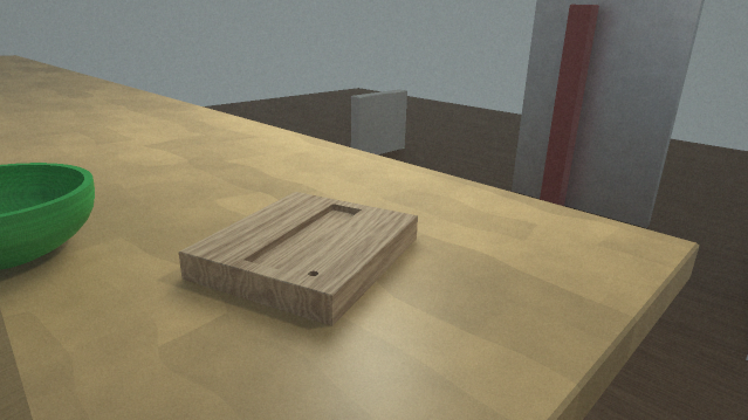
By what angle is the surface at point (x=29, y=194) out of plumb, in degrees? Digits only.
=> 28
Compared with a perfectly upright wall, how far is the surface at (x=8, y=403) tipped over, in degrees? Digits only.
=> 0
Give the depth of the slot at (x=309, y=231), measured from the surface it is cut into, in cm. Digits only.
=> 0.5
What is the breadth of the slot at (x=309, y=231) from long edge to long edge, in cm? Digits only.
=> 2.4
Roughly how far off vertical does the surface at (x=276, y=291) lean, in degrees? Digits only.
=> 0
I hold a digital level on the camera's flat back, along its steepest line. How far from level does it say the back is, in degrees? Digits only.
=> 68
